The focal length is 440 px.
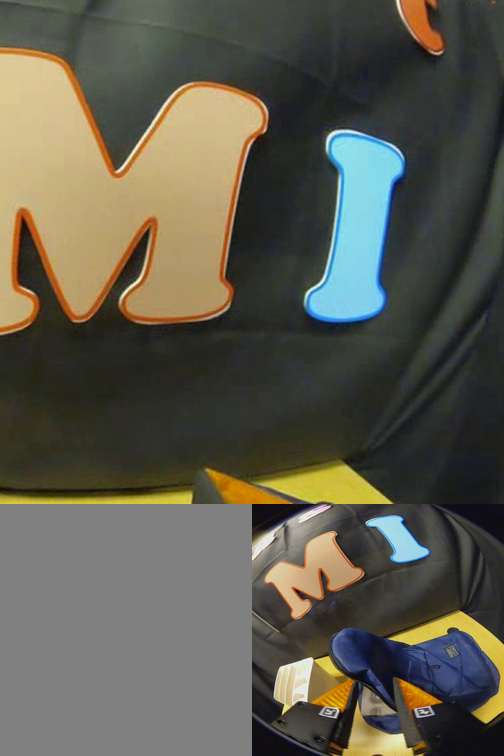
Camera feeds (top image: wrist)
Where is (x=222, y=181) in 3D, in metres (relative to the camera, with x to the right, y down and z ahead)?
(-0.028, -0.083, 0.450)

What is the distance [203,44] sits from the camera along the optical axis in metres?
0.425

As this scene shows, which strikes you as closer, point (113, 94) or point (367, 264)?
point (113, 94)

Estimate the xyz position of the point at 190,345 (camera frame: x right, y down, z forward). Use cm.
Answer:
(-6.6, 11.9, 47.7)

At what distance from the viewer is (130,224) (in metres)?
0.401

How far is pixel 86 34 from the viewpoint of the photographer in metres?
0.359

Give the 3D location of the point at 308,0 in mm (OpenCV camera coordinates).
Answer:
(113, -375, 495)

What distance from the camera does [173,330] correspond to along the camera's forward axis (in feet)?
1.508

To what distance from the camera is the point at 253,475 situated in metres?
0.602

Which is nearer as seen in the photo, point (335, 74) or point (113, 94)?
point (113, 94)

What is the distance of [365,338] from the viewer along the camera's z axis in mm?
621

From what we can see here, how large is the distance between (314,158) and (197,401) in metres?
0.364

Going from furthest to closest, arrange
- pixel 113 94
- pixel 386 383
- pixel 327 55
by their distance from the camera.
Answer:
pixel 386 383 > pixel 327 55 > pixel 113 94

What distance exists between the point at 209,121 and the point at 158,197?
0.108 metres

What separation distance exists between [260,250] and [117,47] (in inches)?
11.33

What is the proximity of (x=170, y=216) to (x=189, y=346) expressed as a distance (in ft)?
0.557

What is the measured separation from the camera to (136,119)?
0.393 metres

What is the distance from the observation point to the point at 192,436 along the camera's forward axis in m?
0.516

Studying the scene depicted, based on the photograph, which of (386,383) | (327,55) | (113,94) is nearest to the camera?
(113,94)

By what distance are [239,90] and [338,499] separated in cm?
70.6

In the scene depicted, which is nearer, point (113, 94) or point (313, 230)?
point (113, 94)

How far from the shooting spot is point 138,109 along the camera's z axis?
1.289ft
